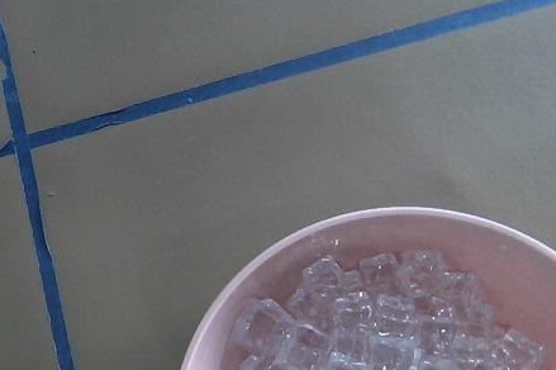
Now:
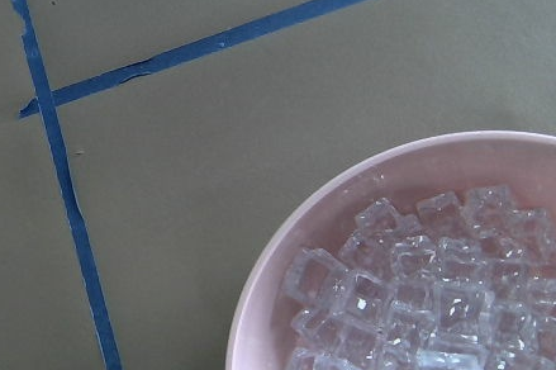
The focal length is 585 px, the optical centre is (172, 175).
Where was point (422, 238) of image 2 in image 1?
[362, 295]
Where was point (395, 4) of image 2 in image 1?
[350, 73]
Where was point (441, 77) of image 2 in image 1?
[388, 143]
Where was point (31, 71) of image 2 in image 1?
[9, 114]
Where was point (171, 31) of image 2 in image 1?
[143, 84]
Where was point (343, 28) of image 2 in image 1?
[302, 92]
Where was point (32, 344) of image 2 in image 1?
out of view
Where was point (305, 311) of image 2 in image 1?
[253, 357]
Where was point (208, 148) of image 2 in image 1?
[172, 197]
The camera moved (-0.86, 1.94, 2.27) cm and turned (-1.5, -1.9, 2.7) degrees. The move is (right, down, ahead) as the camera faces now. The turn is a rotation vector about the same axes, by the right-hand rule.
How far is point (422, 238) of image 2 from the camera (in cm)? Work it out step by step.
Same point in image 1: (362, 295)
Lens distortion: small
Without the rotation = (362, 295) rotated by (1.5, 1.9, -2.7) degrees = (388, 271)
Parallax in x = 388 - 422 = -34 px
Pixels from centre = 388 - 172 = 216 px
Depth = (focal length * move right - pixels from centre * move ahead) / parallax = (585 * (-0.86) - 216 * 2.27) / (-34) = (-503.1 - 490.32) / (-34) = -993.42 / (-34) = 29.2 cm
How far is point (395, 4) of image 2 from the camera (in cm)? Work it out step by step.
Same point in image 1: (350, 73)
Lens distortion: small
Without the rotation = (350, 73) rotated by (1.5, 1.9, -2.7) degrees = (367, 47)
Parallax in y = 47 - 4 = 43 px
Pixels from centre = 47 - 175 = -128 px
Depth = (focal length * move down - pixels from centre * move ahead) / parallax = (585 * 1.94 - (-128) * 2.27) / 43 = (1134.9 - (-290.56)) / 43 = 1425.46 / 43 = 33.2 cm
